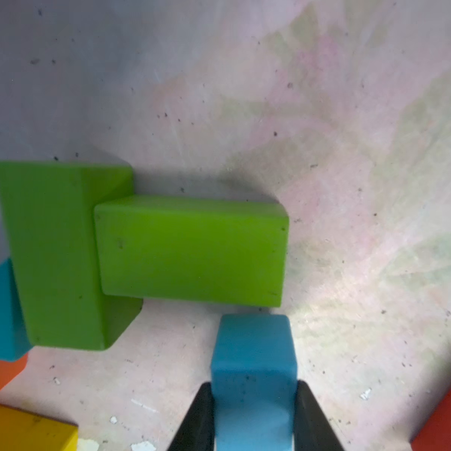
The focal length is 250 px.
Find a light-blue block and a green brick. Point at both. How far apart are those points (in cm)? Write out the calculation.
Light-blue block: at (255, 359), depth ≈ 8.4 cm
Green brick: at (180, 248), depth ≈ 8.0 cm
Gap in the image plane ≈ 4.2 cm
Depth gap = 8.4 − 8.0 = 0.4 cm
Distance = √(gap in the image plane² + depth gap²) = √(4.2² + 0.4²) = 4.2 cm
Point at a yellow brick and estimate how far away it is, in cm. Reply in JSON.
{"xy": [2, 428], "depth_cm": 12.8}
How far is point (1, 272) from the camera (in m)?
0.084
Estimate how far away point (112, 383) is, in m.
0.130
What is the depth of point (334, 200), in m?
0.101
